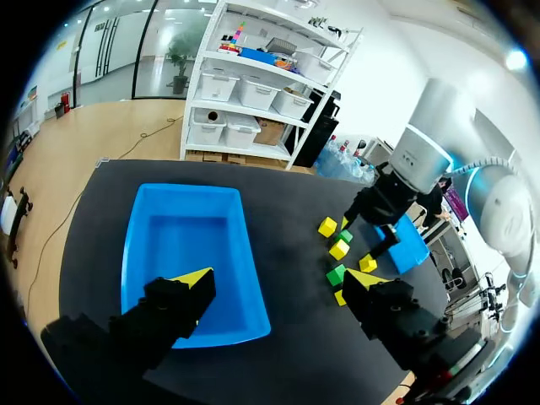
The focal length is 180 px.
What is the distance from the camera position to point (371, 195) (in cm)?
27.9

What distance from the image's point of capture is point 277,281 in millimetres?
286

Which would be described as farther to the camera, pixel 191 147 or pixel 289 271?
pixel 191 147

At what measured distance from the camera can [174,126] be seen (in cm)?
170.0

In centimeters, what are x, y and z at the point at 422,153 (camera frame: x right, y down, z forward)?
(20.4, -7.4, 18.3)

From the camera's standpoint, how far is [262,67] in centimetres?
102.4

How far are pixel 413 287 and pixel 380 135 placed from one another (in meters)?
2.93

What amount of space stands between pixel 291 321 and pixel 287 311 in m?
0.02

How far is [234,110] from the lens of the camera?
1.22m

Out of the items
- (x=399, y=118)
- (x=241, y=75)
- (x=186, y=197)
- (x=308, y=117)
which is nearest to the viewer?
(x=186, y=197)

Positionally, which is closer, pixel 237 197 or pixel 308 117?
pixel 237 197

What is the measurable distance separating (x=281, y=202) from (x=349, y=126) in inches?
97.61

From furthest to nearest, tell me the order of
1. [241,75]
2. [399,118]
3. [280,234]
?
[399,118]
[241,75]
[280,234]

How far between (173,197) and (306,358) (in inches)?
13.43

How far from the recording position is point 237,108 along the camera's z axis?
1.21 meters

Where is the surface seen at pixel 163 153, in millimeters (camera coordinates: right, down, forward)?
(-1081, -492, 1366)

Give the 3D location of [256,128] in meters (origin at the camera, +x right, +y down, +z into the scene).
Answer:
(-0.194, -0.680, 1.446)

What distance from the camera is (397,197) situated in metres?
0.25

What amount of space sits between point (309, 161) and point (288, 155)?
36.0cm

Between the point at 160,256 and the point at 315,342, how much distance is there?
0.956 ft

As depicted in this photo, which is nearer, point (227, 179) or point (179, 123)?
point (227, 179)

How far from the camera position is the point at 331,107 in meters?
1.60

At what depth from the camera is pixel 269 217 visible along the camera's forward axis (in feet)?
1.24
